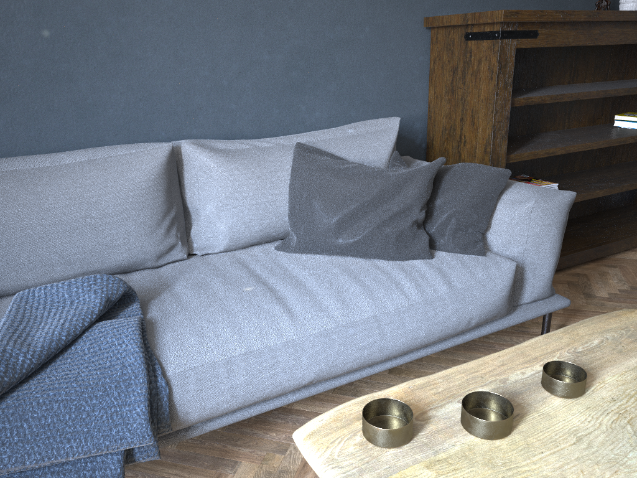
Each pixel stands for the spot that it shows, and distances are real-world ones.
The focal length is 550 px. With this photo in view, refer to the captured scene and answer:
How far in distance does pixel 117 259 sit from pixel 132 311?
30 centimetres

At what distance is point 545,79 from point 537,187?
3.88 feet

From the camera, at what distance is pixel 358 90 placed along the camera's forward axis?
233 centimetres

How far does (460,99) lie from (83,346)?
1.76 metres

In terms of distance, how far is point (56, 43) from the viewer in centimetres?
176

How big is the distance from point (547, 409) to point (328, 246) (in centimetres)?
99

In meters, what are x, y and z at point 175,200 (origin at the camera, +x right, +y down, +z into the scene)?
(-0.46, -0.15, 1.79)

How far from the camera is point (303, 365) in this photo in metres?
1.38

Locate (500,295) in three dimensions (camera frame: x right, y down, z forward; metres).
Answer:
(0.56, 0.15, 1.68)

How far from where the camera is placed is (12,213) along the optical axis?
149 centimetres

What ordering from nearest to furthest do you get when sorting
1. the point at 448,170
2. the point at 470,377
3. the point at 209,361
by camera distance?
the point at 470,377 → the point at 209,361 → the point at 448,170

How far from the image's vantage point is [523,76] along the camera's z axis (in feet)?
8.84

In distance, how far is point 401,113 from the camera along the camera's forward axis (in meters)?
2.47

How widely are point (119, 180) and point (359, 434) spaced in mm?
1161

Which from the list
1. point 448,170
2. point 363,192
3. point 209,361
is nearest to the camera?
point 209,361

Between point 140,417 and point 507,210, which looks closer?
point 140,417

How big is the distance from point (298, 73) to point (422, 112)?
2.15 feet

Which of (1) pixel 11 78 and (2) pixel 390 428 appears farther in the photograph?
(1) pixel 11 78

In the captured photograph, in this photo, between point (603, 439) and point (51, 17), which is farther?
point (51, 17)

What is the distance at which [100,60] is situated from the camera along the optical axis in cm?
183

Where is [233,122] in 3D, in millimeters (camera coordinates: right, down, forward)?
(-325, -478, 2110)

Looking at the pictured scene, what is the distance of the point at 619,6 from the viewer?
8.80 feet

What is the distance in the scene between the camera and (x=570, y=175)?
299cm
